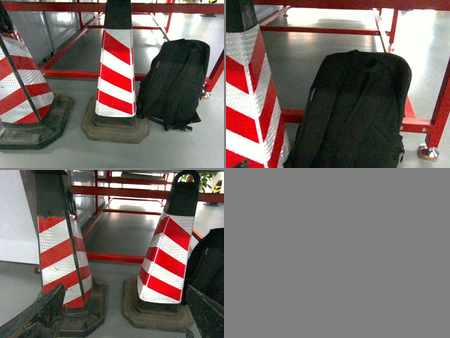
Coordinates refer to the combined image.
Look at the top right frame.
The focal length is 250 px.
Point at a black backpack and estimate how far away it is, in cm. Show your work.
Location: (358, 124)
Edges: (299, 125), (401, 141)
Size in pixels = sqrt((401 - 299)^2 + (141 - 125)^2) = 103 px
Actual size ≈ 29.4 cm
Depth = focal length * actual size / size in pixels = 250 * 29.4 / 103 = 71.4 cm
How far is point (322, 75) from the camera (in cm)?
67.7
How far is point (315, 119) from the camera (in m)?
0.68
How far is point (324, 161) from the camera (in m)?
0.73
